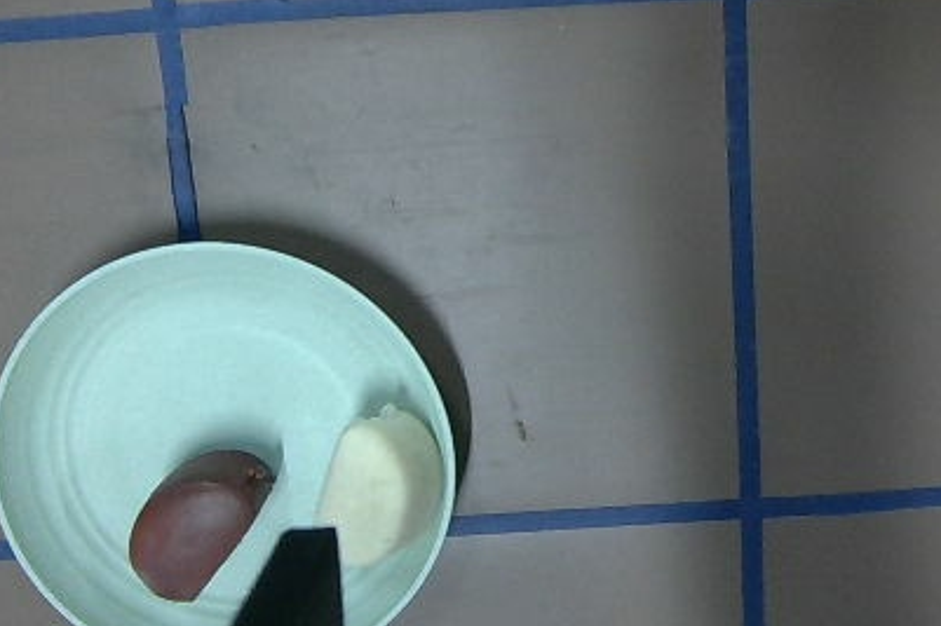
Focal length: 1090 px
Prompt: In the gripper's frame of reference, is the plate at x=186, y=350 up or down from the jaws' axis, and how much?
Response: 0.059 metres down

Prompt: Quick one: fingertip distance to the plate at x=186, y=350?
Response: around 0.369 metres

